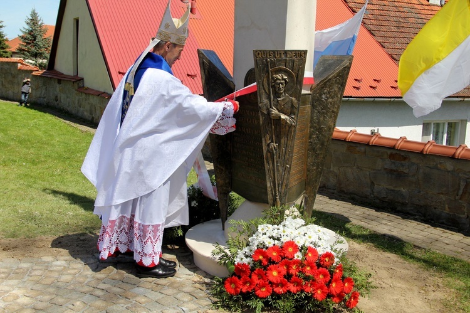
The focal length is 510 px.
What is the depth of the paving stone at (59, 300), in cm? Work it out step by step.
Endpoints: (46, 297), (69, 300)
Physical size ≈ 16.3 cm
Apparent size = √((69 − 46)² + (300 − 297)²) = 23 px
Distance from the camera = focal length × physical size / apparent size = 510 × 16.3 / 23 = 361.4 cm
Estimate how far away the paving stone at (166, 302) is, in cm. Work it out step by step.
Endpoints: (156, 302), (172, 300)
Physical size ≈ 11.3 cm
Apparent size = √((172 − 156)² + (302 − 300)²) = 16 px
Distance from the camera = focal length × physical size / apparent size = 510 × 11.3 / 16 = 360.2 cm
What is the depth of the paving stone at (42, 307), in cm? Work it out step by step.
Endpoints: (32, 308), (51, 306)
Physical size ≈ 12.7 cm
Apparent size = √((51 − 32)² + (308 − 306)²) = 19 px
Distance from the camera = focal length × physical size / apparent size = 510 × 12.7 / 19 = 340.9 cm
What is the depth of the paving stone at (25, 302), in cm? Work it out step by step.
Endpoints: (14, 303), (35, 301)
Physical size ≈ 14.3 cm
Apparent size = √((35 − 14)² + (303 − 301)²) = 21 px
Distance from the camera = focal length × physical size / apparent size = 510 × 14.3 / 21 = 347.3 cm
